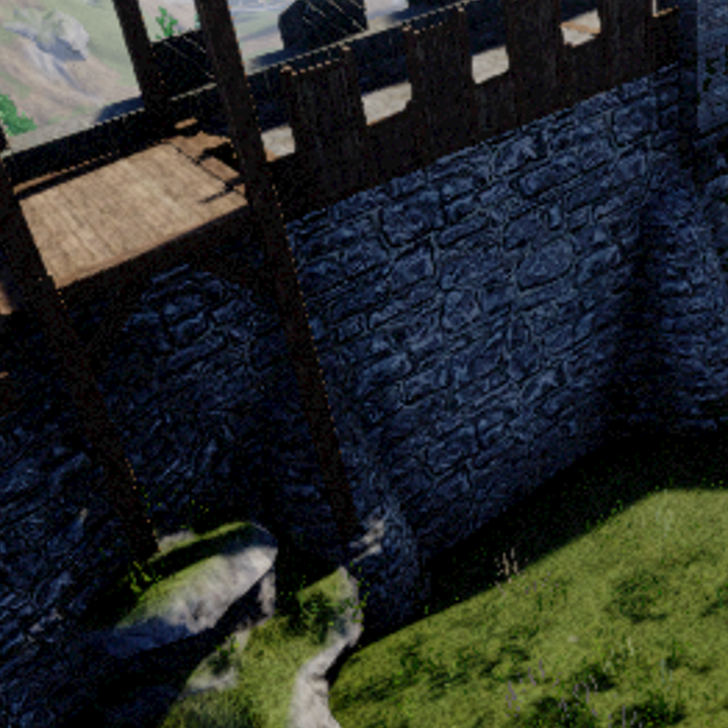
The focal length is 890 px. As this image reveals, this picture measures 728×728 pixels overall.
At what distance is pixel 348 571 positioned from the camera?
1523cm

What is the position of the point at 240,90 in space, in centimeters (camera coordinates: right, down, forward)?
(-150, -341, 1063)

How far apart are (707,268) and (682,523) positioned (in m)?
4.96

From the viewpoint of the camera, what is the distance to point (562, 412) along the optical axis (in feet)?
60.5

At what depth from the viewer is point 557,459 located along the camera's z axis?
19026mm

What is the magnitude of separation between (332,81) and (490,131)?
3150mm

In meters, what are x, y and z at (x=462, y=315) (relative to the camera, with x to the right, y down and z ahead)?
(1.79, -0.96, 15.85)

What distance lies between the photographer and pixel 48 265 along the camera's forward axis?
11.3m

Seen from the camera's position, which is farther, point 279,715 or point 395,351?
point 395,351

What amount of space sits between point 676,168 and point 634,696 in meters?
9.66

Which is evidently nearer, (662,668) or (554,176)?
(662,668)

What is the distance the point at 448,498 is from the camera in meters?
17.8

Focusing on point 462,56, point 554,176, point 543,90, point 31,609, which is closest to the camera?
point 31,609

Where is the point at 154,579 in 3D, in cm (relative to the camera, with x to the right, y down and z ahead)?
(-287, 287, 1285)

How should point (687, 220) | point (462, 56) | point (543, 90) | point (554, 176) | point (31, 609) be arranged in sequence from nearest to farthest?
point (31, 609), point (462, 56), point (543, 90), point (554, 176), point (687, 220)

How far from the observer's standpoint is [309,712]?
13.2 meters

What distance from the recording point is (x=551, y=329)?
17216mm

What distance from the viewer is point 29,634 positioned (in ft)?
40.3

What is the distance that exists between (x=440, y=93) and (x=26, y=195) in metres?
6.57

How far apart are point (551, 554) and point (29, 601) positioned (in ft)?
29.8

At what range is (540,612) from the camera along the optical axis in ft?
50.7

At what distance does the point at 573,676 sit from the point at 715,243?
9.94 metres

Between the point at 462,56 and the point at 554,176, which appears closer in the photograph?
the point at 462,56
